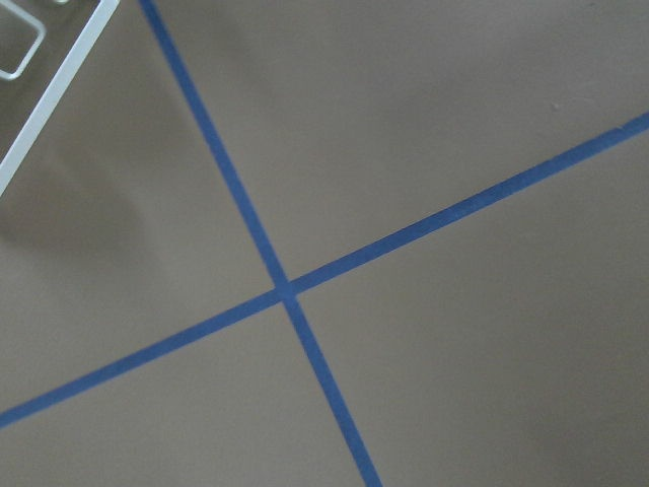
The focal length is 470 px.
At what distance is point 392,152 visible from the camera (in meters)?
0.302

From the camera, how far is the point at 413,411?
11.48 inches

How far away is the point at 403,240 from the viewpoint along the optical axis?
29.9 centimetres

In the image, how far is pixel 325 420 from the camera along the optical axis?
298 millimetres

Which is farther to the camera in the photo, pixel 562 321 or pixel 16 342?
pixel 16 342

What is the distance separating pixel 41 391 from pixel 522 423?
12.41 inches

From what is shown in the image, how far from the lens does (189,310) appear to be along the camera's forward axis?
12.25 inches

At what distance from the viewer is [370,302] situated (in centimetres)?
29.8

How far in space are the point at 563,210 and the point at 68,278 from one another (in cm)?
32.6

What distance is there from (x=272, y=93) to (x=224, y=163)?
0.056 meters

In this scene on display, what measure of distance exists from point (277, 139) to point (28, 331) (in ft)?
0.706

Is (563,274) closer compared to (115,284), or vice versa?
(563,274)

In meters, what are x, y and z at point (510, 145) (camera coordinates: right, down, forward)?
(0.116, -0.063, 0.294)

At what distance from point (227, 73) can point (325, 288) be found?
0.521 feet

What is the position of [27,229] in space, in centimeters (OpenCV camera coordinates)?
(-20.7, -1.1, 32.7)

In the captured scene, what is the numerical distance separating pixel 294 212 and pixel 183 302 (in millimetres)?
95

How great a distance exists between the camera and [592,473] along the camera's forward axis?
0.278m

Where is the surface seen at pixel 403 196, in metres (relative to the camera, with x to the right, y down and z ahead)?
(0.049, -0.032, 0.299)

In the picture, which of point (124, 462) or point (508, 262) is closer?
point (508, 262)

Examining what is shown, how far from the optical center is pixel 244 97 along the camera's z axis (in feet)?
1.035

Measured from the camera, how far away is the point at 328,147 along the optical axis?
30.7cm
